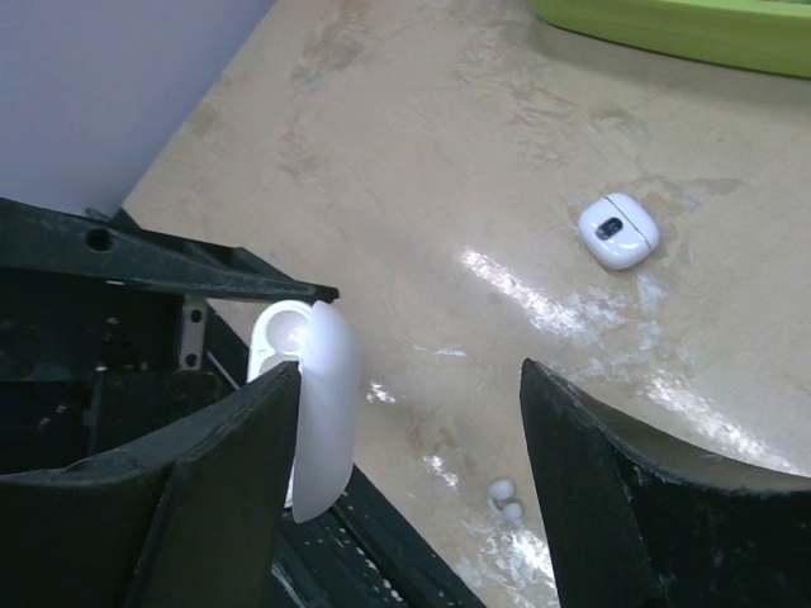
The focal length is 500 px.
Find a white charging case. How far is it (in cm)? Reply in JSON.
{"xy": [617, 231], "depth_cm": 34.3}
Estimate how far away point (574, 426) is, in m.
0.101
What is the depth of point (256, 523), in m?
0.108
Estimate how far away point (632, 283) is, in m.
0.353
